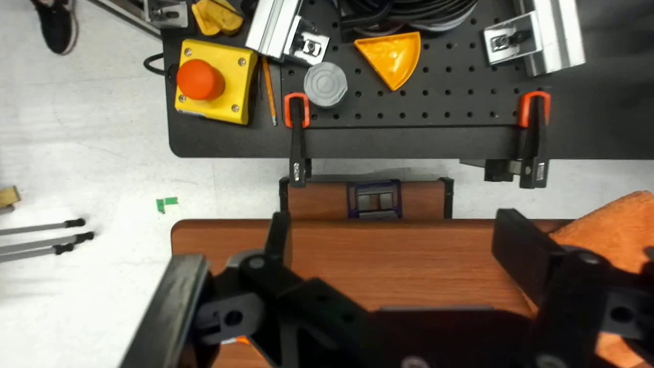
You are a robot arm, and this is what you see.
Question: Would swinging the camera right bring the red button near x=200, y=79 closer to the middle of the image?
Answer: No.

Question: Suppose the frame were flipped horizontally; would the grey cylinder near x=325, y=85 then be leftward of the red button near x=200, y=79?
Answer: Yes.

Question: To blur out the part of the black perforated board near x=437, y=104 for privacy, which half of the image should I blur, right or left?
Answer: Right.

